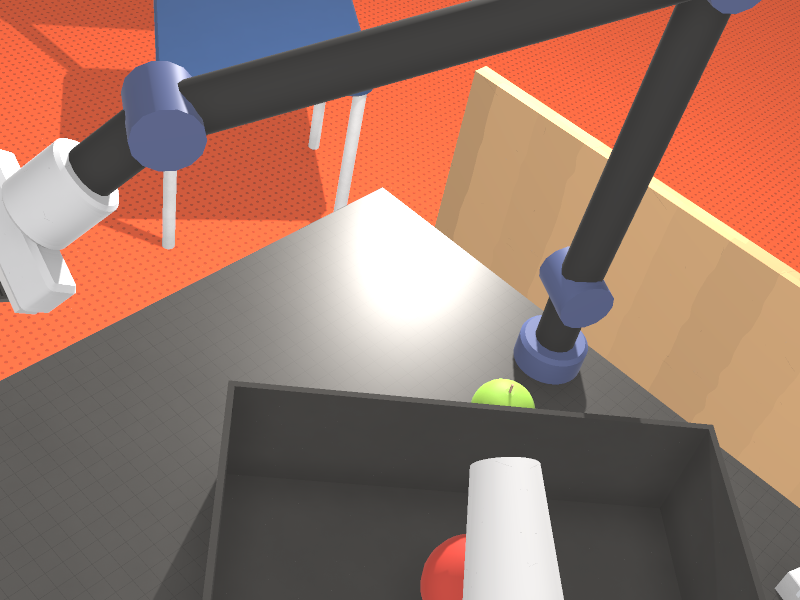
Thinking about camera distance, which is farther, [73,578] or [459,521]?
[459,521]

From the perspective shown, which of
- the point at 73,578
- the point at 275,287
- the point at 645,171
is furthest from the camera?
the point at 275,287

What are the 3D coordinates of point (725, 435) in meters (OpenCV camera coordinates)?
(0.373, 0.155, 1.190)

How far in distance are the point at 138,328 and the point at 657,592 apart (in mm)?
527

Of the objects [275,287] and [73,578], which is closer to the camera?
[73,578]

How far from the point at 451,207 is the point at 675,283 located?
33.0cm

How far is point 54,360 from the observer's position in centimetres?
94.2

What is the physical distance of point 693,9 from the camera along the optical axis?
761mm

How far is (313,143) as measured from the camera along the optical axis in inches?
105.28

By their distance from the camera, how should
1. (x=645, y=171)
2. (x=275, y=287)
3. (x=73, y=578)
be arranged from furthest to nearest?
(x=275, y=287) > (x=645, y=171) > (x=73, y=578)

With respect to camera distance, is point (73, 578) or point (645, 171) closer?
point (73, 578)

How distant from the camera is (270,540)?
2.779ft

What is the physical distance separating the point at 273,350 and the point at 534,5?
43.2cm

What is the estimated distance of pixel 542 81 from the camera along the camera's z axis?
3.117 m

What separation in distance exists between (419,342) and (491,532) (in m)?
0.340

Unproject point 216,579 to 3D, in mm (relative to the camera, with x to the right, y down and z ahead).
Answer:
(-144, 220, 815)

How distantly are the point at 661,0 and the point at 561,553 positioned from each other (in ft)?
1.501

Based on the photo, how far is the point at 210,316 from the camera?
3.324 ft

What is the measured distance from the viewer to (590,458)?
0.883m

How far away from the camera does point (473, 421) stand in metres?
0.843

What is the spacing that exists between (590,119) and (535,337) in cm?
211.5

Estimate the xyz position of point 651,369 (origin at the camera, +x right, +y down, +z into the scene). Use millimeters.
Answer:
(297, 82, 1226)

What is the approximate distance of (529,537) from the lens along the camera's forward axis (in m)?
0.718
